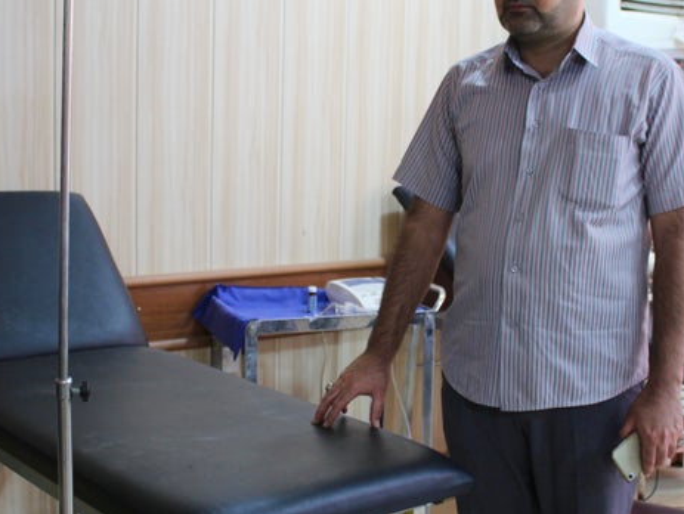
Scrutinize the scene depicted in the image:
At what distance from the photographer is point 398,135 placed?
3.28 metres

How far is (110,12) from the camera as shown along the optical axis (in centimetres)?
267

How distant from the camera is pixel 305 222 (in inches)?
122

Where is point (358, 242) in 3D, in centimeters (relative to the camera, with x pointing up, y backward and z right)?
(4, -322, 5)

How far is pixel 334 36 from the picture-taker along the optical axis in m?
3.09

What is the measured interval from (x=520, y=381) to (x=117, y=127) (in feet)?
4.57

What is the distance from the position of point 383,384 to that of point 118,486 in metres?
0.54

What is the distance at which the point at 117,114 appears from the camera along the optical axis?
271 centimetres

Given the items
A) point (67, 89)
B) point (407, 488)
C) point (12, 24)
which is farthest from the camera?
point (12, 24)

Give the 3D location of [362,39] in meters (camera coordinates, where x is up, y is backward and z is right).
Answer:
(0.64, -3.16, 0.06)

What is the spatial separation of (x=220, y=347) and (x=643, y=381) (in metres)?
1.27

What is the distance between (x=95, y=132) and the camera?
106 inches

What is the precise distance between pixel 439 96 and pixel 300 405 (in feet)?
2.00

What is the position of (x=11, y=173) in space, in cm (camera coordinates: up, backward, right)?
(20, -257, -77)

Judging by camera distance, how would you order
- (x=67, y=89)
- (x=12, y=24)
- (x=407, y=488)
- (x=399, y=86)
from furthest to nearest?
(x=399, y=86) > (x=12, y=24) > (x=407, y=488) > (x=67, y=89)

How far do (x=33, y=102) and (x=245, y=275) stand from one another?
72 centimetres

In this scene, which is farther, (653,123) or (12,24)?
(12,24)

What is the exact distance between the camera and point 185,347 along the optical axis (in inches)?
113

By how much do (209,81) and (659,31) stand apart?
1.48 m

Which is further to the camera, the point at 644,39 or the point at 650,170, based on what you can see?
the point at 644,39

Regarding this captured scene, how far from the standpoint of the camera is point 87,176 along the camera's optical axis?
2.68 metres

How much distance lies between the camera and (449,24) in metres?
3.35
